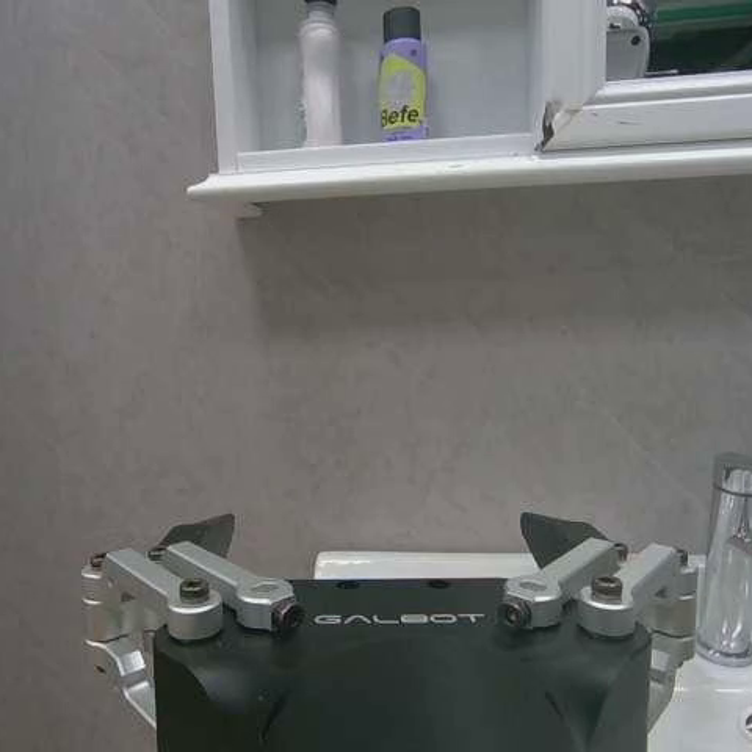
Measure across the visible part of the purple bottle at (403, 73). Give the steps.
Real size: about 4.2 cm
Edge pixels: (379, 73), (426, 73)
Size in pixels = 426 - 379 = 47 px
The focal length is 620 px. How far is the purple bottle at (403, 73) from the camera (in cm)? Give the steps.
Distance = focal length * real size / size in pixels = 620 * 4.2 / 47 = 55.4 cm
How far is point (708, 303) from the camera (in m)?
0.60
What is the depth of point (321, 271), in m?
0.65
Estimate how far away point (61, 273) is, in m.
0.69
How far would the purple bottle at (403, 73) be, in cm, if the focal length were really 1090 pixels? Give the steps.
Distance = focal length * real size / size in pixels = 1090 * 4.2 / 47 = 97.4 cm
